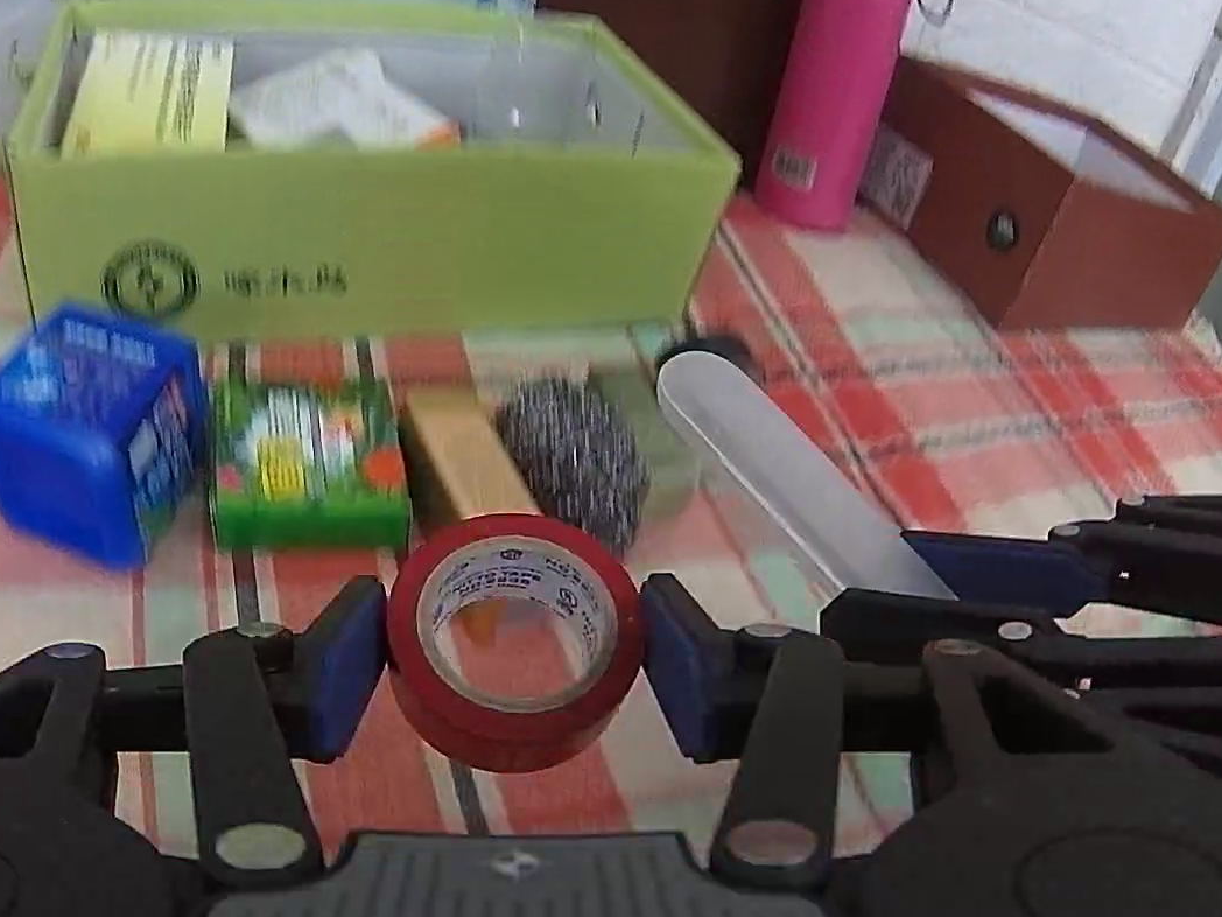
Given the blue cube @ (89, 427) and the green box @ (581, 205), the object that is smaller in reality is the blue cube.
toward the red tape roll, the camera-relative depth direction for the green packet: closer
In this shot, the vertical image direction of the red tape roll with respect to the green box @ (581, 205) is down.
The green box @ (581, 205) is placed, relative to the blue cube @ (89, 427), to the right in this shot.
Sliding the green box @ (581, 205) over to the green packet would move it in the image in this vertical direction: down.
The side of the image the red tape roll must move toward to reach the green packet is the left.
